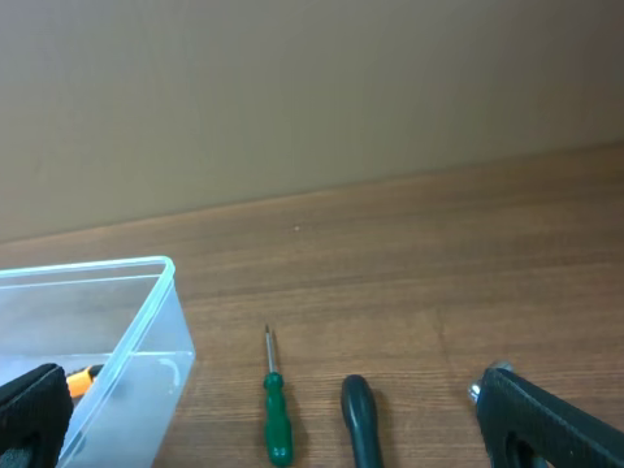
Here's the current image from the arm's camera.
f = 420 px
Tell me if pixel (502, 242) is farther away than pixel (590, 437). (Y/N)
Y
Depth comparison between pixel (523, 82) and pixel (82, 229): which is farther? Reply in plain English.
The more distant is pixel (82, 229).
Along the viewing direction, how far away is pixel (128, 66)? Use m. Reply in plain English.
Close to 0.544m.
